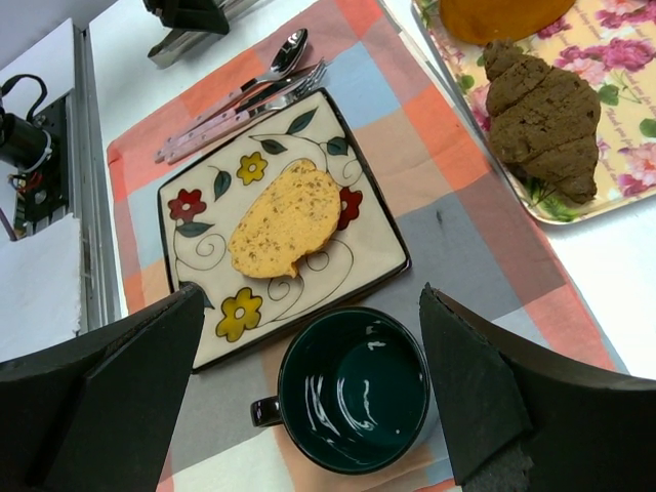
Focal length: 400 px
how wide the bread at column 290, row 220 is? (Unit: cm)
10.7 cm
For my depth test, please say which of the flowered square plate at column 206, row 200 and the bread at column 290, row 220 is the farther object.
the flowered square plate
How far back from the lens is the dark green mug? (Unit: cm)
28.7 cm
